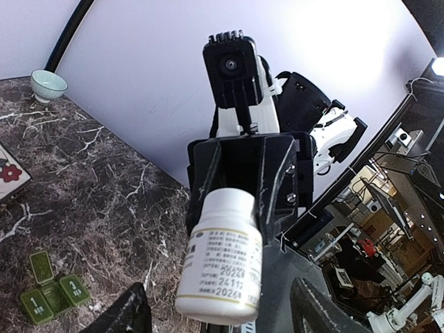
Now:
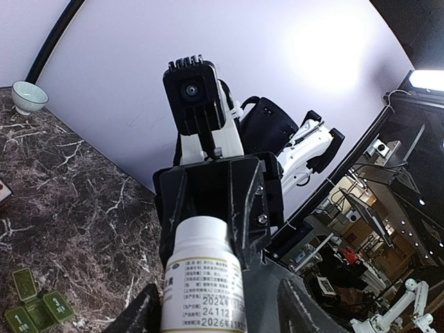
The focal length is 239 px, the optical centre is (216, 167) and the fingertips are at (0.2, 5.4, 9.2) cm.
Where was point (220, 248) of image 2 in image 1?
[244, 221]
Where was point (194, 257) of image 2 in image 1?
[218, 228]
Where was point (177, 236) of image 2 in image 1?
[204, 206]
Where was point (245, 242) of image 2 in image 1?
[270, 218]
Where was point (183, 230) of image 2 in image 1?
[211, 200]
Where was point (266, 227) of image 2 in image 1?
[294, 207]
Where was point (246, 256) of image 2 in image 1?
[269, 232]
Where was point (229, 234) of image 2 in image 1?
[255, 208]
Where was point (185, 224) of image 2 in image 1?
[214, 194]
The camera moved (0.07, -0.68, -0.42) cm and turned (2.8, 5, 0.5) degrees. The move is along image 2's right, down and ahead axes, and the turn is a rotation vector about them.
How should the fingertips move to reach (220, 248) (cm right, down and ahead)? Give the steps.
Same point in image 1: (244, 221)
Lens distortion: too large to triangulate
Estimated depth ≈ 9.6 cm
Right of the camera ≈ 0.2 cm
Down from the camera ≈ 3.4 cm
From the fingertips = (right, down, depth) - fingertips = (0.2, 3.4, 9.6) - (0.2, 5.4, 9.2) = (0.0, -2.0, 0.4) cm
Would closing now pinch that exact spot? maybe
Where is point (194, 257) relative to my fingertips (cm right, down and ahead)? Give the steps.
Same point in image 1: (218, 228)
Lens distortion: too large to triangulate
Estimated depth ≈ 8.9 cm
Right of the camera ≈ -0.8 cm
Down from the camera ≈ 3.6 cm
From the fingertips = (right, down, depth) - fingertips = (-0.8, 3.6, 8.9) - (0.2, 5.4, 9.2) = (-1.0, -1.8, -0.3) cm
Would closing now pinch that exact spot? no
